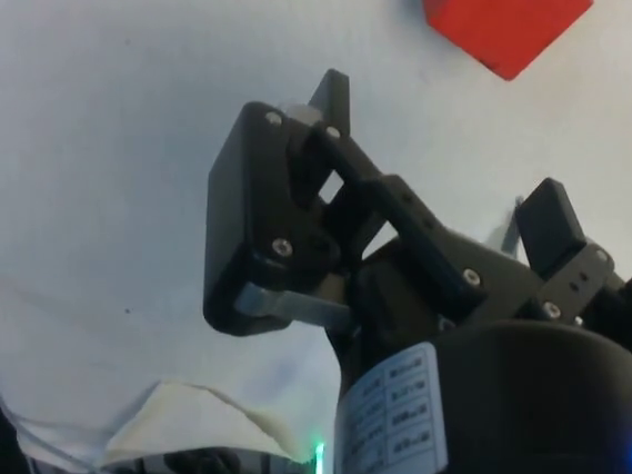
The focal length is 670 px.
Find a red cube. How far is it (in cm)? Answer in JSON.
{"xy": [505, 8], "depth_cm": 27.6}
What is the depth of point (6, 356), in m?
0.532
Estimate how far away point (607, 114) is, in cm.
37.1
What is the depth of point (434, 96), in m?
0.364
